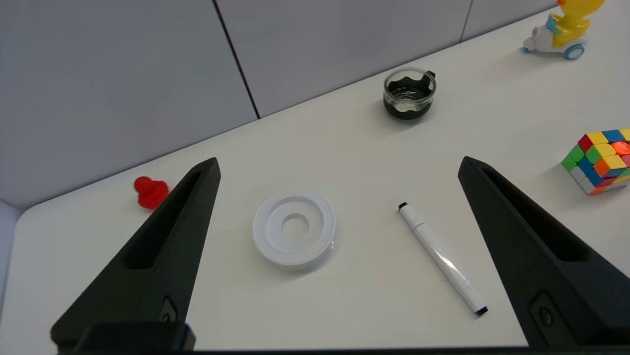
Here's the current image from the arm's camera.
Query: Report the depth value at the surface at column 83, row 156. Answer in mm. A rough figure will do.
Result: Approximately 476 millimetres.
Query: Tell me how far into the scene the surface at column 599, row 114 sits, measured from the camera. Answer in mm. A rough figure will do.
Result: Approximately 469 millimetres.
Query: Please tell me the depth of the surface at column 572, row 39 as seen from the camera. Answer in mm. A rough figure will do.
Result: Approximately 518 millimetres.
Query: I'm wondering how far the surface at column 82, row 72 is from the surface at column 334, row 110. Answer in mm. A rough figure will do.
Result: Approximately 355 millimetres.
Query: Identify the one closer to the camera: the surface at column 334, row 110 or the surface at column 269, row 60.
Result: The surface at column 269, row 60.
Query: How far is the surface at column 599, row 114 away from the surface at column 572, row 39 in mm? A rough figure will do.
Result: Approximately 143 millimetres.
